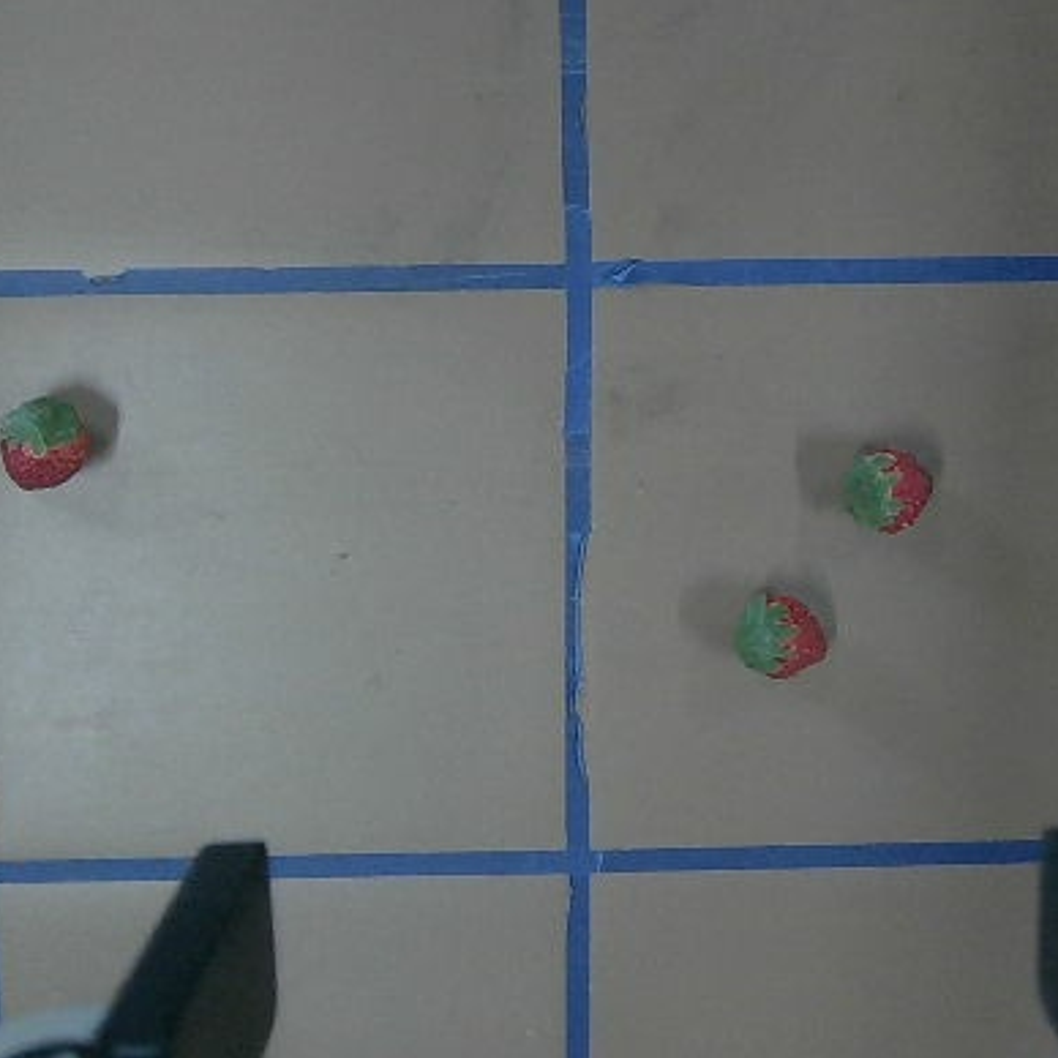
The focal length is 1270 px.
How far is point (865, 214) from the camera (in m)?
0.491
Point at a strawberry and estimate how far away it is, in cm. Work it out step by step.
Position in the image: (42, 434)
Edge pixels: (23, 404), (61, 480)
Span in the image = sqrt((61 - 23)^2 + (480 - 404)^2) = 85 px
Real span ≈ 3.1 cm
Depth = focal length * real span / span in the image = 1270 * 3.1 / 85 = 46.3 cm
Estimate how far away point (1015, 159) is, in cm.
48.9
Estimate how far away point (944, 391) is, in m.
0.500
